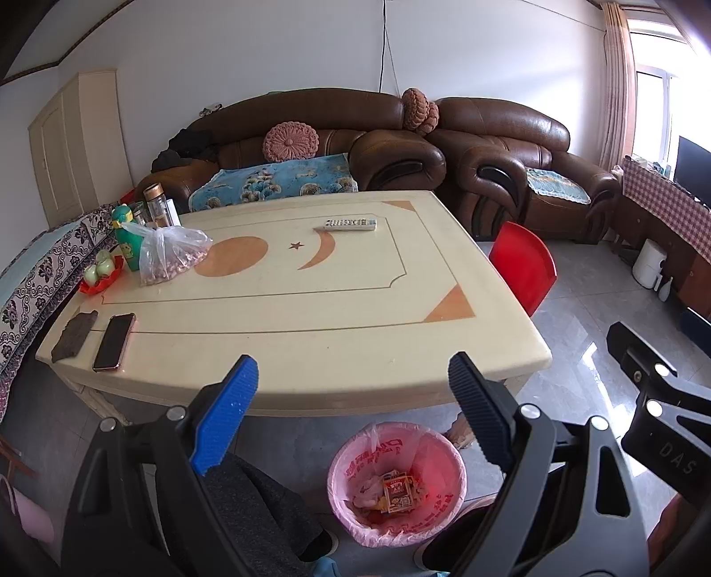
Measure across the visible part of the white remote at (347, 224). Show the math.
True span ≈ 14.0 cm
Endpoints: (324, 224), (376, 224)
Apparent span = 376 − 324 = 52 px
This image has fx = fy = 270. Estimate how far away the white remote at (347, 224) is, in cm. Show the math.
Depth = focal length × true span ÷ apparent span = 270 × 14.0 ÷ 52 = 72.7 cm
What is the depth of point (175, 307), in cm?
50.2
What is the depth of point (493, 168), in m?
1.28
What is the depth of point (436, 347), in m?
0.41
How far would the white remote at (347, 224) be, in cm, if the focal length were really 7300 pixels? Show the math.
Depth = focal length × true span ÷ apparent span = 7300 × 14.0 ÷ 52 = 1965.4 cm
